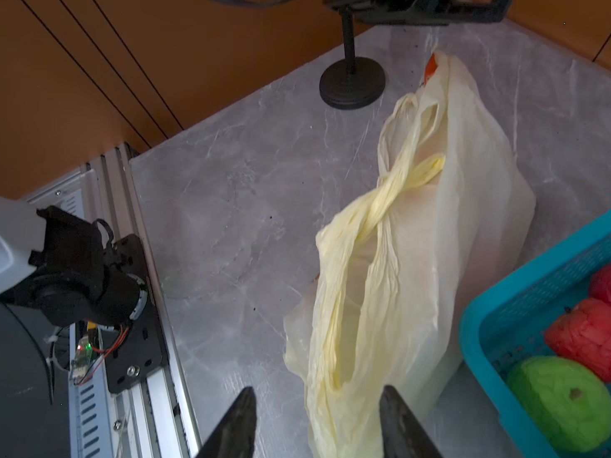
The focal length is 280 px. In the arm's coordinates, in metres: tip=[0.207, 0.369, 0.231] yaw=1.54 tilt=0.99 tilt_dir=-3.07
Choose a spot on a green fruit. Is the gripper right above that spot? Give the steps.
Green fruit: pixel (563, 395)
Spot straight below the gripper: (354, 409)
Gap right in the picture ≈ 0.163 m
Gap up in the picture ≈ 0.009 m
Picture right, in the arm's axes = (cos(yaw), sin(yaw)) = (cos(1.54), sin(1.54)) = (0.031, 1.000)
Picture up, in the arm's axes = (-sin(yaw), cos(yaw)) = (-1.000, 0.031)
Move = gap right * picture right + gap up * picture up = 0.163 * (0.031, 1.000) + 0.009 * (-1.000, 0.031) = (-0.004, 0.163) m
New position = tip + move = (0.207, 0.369) + (-0.004, 0.163) = (0.203, 0.532) m
Distance to move = sqrt((-0.004)^2 + 0.163^2) = 0.163 m
Lined up (within 0.02 m)? 0.163 >= 0.02, so no
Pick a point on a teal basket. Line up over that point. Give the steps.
Teal basket: pixel (549, 272)
Spot straight below the gripper: (354, 409)
Gap right in the picture ≈ 0.158 m
Gap up in the picture ≈ 0.085 m
Picture right, in the arm's axes = (cos(yaw), sin(yaw)) = (cos(1.54), sin(1.54)) = (0.031, 1.000)
Picture up, in the arm's axes = (-sin(yaw), cos(yaw)) = (-1.000, 0.031)
Move = gap right * picture right + gap up * picture up = 0.158 * (0.031, 1.000) + 0.085 * (-1.000, 0.031) = (-0.080, 0.161) m
New position = tip + move = (0.207, 0.369) + (-0.080, 0.161) = (0.127, 0.530) m
Distance to move = sqrt((-0.080)^2 + 0.161^2) = 0.180 m
Lined up already (within 0.02 m)? 0.180 >= 0.02, so no
